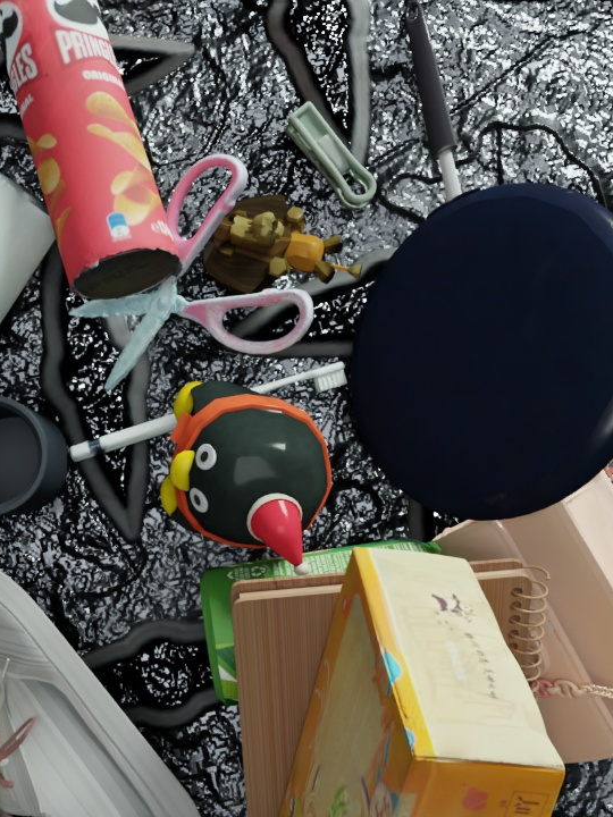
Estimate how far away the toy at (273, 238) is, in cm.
65.6
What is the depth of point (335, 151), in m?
0.669
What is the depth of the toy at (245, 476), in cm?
61.8
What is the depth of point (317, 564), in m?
0.585
